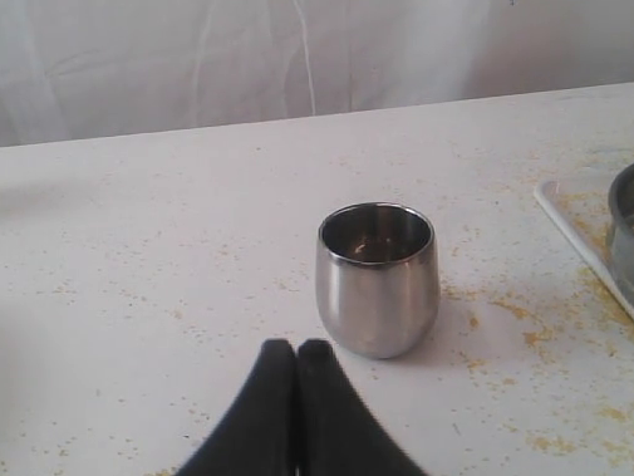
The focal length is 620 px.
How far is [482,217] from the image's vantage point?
0.508 metres

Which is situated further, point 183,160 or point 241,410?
point 183,160

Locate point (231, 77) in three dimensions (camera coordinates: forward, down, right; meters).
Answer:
(0.766, -0.202, -0.107)

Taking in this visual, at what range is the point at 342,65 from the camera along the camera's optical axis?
0.766 m

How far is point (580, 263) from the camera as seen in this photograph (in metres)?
0.450

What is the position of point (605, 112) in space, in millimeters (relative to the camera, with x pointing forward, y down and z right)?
(686, -136, 311)

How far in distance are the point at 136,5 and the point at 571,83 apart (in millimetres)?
543

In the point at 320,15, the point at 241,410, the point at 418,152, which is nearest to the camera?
the point at 241,410

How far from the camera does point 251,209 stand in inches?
21.23

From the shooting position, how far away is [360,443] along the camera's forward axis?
0.081 m

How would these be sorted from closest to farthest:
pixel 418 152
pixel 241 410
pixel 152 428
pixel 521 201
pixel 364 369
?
1. pixel 241 410
2. pixel 152 428
3. pixel 364 369
4. pixel 521 201
5. pixel 418 152

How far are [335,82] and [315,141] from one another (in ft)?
0.480

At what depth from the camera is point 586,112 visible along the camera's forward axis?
68.8 centimetres

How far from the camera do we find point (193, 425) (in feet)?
1.105

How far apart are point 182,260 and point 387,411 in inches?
8.25

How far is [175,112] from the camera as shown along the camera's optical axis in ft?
2.582

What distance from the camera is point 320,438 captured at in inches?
3.25

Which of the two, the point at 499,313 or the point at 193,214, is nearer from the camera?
the point at 499,313

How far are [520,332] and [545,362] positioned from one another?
27 mm

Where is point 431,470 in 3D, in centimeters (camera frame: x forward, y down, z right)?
(30.9, 11.2, 5.5)

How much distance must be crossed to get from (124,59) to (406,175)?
1.291ft

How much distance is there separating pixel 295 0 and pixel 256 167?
0.235m

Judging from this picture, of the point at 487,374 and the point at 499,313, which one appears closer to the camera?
the point at 487,374
